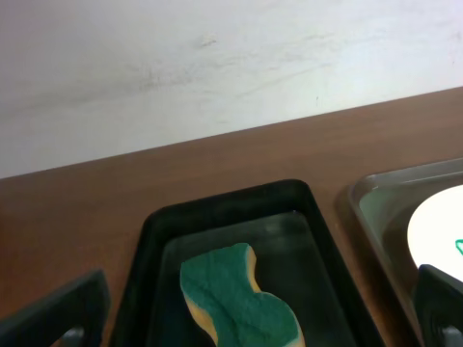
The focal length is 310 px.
**Question:** What's the sideways correction so the jaws line up with the sponge?
**Answer:** Probably 1.9 centimeters to the left.

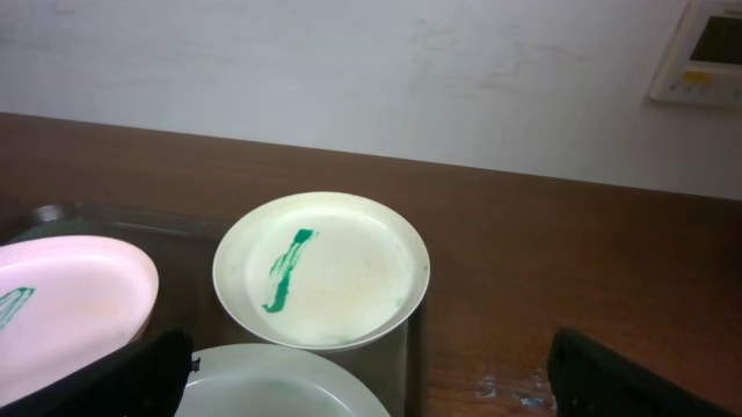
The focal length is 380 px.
**Question:** What's the sideways correction so the jaws line up with the back plate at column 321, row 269?
**Answer:** Probably 4.4 centimeters to the left.

